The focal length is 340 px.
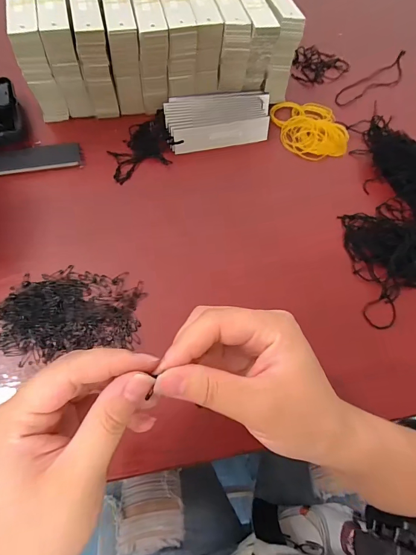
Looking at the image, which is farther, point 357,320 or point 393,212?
point 393,212

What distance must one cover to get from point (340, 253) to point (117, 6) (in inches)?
15.22

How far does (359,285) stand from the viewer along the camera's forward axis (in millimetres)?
372

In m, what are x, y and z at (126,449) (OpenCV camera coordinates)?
(-0.068, 0.143, 0.285)

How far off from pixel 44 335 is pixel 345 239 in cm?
33.7

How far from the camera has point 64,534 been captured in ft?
0.499

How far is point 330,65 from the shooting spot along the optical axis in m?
0.561

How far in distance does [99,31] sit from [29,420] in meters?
0.410

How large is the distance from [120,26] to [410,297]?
436mm

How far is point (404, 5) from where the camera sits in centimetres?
116.7

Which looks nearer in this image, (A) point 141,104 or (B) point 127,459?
(B) point 127,459

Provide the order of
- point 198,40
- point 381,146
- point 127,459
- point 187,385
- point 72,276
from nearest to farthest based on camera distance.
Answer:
point 187,385 → point 127,459 → point 72,276 → point 198,40 → point 381,146

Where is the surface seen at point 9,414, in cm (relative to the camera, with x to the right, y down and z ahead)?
(-8.9, 6.2, 15.4)

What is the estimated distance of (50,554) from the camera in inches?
5.95

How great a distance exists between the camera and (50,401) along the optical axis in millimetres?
159

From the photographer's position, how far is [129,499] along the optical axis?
45.7 cm

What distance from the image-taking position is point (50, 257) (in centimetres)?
36.7

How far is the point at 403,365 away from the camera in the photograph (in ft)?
1.131

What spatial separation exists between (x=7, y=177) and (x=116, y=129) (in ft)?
0.496

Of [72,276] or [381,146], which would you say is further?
[381,146]

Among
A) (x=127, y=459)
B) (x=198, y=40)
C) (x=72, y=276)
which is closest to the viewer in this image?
(x=127, y=459)

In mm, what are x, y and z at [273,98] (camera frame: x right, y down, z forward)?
(93, -255, 488)

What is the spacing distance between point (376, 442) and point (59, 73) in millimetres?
491
